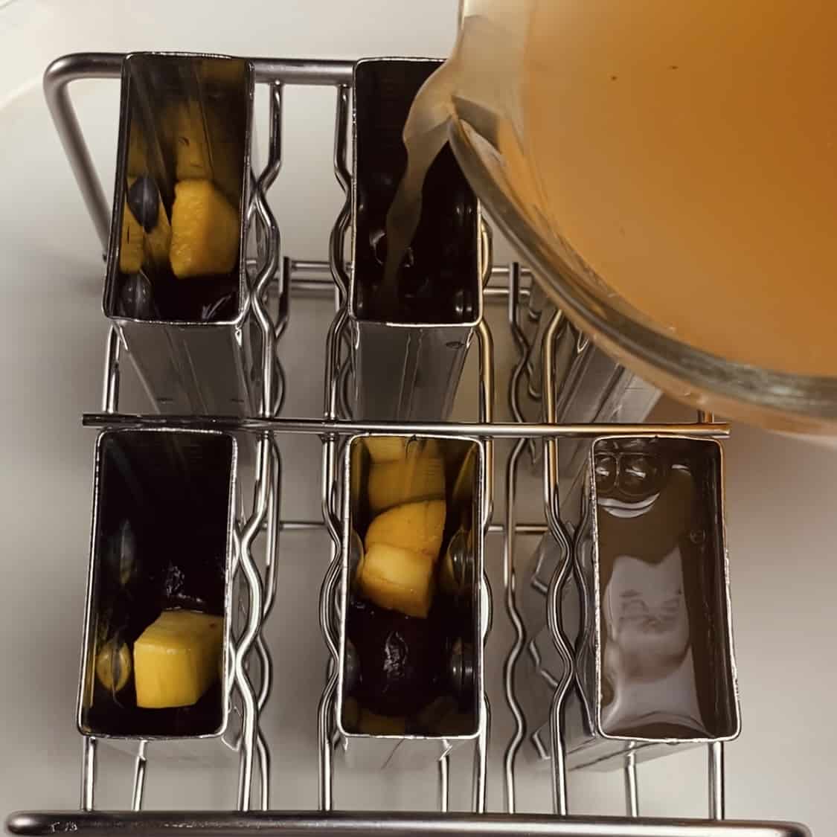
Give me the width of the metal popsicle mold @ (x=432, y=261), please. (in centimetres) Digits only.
2.8
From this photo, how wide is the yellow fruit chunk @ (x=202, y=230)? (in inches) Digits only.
0.6
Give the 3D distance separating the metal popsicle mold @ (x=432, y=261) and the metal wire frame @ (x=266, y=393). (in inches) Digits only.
1.9
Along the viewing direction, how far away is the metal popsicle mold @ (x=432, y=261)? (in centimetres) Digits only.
31.0
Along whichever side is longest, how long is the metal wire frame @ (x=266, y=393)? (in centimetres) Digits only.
16.5
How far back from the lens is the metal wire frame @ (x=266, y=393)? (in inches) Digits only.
12.5
